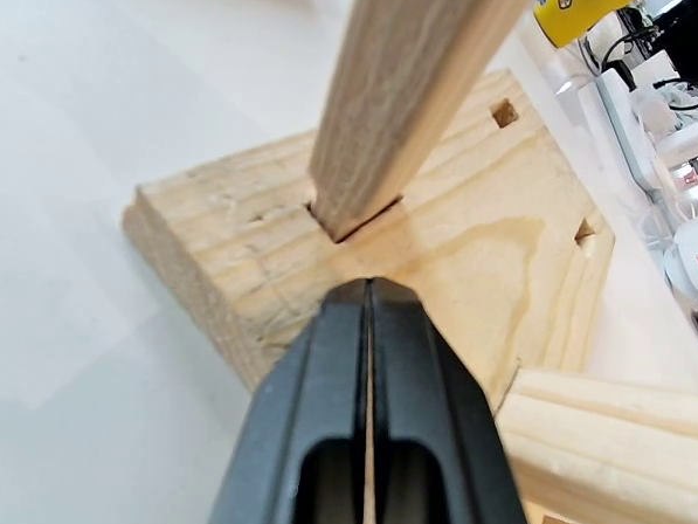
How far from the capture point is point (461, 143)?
0.518ft

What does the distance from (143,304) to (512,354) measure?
12.2cm

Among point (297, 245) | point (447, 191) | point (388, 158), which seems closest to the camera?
point (388, 158)

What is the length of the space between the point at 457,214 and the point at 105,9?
0.479ft

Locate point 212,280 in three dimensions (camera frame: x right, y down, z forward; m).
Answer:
(-0.033, 0.005, 0.088)

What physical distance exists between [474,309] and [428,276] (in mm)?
22

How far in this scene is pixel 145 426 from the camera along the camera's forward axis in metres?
0.09

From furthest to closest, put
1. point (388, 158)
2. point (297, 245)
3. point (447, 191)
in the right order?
1. point (447, 191)
2. point (297, 245)
3. point (388, 158)

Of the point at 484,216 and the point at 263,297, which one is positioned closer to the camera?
the point at 263,297

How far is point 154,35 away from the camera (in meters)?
0.14

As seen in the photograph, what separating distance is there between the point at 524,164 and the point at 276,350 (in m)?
0.16

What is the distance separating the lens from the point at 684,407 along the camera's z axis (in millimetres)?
91

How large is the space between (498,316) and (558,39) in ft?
1.67

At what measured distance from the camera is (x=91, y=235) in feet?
0.32

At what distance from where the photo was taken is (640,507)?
77mm

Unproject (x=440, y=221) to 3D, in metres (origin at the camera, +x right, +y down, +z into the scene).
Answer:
(0.035, -0.015, 0.134)

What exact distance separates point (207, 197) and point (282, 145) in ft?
0.10

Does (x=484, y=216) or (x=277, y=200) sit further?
(x=484, y=216)

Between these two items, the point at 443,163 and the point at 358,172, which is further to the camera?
the point at 443,163

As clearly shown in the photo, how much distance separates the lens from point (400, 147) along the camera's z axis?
0.248ft

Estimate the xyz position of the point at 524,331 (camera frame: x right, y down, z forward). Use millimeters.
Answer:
(69, 27, 137)

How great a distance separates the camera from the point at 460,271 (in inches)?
5.11

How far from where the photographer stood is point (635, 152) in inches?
17.83
